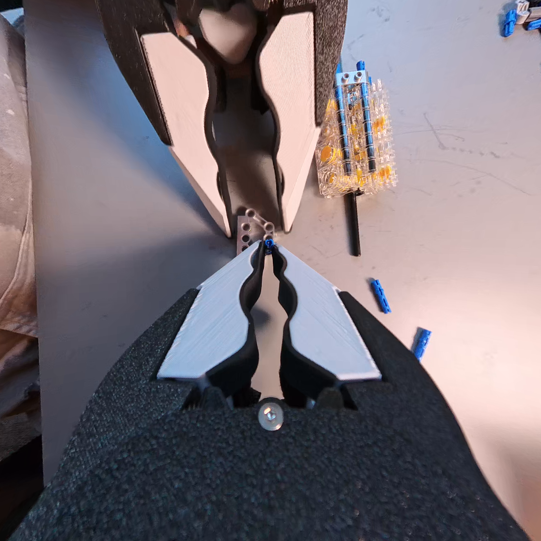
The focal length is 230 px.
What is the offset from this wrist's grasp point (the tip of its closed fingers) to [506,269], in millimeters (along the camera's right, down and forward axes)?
(165, 14, 6)

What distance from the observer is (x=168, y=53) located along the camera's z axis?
0.096m

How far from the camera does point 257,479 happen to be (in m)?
0.043

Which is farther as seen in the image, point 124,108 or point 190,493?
point 124,108

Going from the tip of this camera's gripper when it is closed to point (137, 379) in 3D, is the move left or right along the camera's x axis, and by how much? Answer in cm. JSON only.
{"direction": "left", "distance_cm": 3.7}

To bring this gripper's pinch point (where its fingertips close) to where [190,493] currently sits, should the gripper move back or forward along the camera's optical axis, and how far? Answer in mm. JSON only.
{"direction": "back", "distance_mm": 112}

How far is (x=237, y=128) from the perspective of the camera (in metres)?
0.172

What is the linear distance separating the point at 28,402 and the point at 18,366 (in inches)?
1.48

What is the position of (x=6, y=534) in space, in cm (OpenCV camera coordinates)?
(-16.6, 16.6, 14.3)

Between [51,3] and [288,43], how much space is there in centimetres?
23.4

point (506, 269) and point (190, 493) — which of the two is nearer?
point (190, 493)

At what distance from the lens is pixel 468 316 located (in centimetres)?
15.8

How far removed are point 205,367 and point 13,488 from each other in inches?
11.27

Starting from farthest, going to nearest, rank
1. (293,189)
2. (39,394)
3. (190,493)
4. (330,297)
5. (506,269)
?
1. (39,394)
2. (506,269)
3. (293,189)
4. (330,297)
5. (190,493)

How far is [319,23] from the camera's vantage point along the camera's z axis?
0.094m

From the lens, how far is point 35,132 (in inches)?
6.92

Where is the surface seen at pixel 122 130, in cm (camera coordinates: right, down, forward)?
(-11.3, -10.7, 17.4)

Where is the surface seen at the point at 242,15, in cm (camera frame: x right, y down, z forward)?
(-1.3, -11.8, 10.5)

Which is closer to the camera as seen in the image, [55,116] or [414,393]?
[414,393]

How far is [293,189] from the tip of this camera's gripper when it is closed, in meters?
0.041

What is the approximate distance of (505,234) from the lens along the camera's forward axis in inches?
6.31

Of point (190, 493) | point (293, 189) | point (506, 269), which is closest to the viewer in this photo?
point (190, 493)

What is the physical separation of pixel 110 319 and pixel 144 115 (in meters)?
0.156

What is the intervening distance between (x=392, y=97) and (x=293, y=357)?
203mm

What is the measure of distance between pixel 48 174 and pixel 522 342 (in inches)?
14.33

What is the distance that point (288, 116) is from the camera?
11.2 cm

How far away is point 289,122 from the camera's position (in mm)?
114
